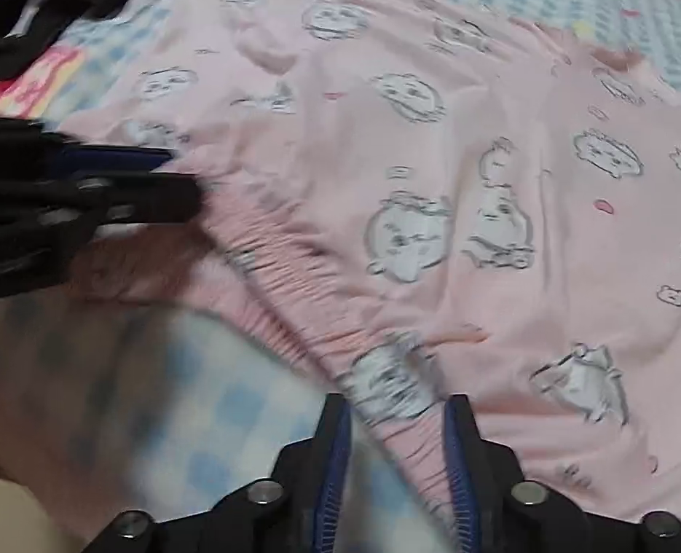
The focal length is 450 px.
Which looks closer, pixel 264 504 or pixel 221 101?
pixel 264 504

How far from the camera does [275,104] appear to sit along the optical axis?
0.729 feet

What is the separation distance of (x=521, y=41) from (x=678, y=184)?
15.5 centimetres

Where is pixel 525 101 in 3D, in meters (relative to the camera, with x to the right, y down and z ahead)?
(0.104, -0.103, 0.230)

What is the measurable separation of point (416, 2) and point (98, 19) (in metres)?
0.30

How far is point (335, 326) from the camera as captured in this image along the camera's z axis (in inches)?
5.97

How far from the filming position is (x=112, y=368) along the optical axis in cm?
15.8

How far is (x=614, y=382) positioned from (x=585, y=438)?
0.03m

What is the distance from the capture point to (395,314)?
15.2cm

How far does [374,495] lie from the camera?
0.13 m

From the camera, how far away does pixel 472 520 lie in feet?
0.24

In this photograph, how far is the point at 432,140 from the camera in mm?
206

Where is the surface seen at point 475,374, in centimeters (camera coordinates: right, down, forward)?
(4.2, 3.0, 13.4)

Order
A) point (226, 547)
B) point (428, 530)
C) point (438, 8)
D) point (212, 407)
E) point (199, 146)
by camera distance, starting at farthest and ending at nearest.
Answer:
point (438, 8), point (199, 146), point (212, 407), point (428, 530), point (226, 547)

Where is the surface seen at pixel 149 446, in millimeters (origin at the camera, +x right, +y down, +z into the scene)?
(-71, 60, 144)

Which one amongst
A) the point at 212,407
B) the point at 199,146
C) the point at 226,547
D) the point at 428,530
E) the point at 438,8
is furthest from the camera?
the point at 438,8

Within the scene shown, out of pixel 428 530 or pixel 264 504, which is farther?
pixel 428 530

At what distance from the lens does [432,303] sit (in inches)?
6.04

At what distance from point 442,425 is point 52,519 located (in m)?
0.15

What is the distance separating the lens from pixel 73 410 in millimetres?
150

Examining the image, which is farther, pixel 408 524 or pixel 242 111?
pixel 242 111

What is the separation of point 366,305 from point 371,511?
0.07m

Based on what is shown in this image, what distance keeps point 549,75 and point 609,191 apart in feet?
0.37
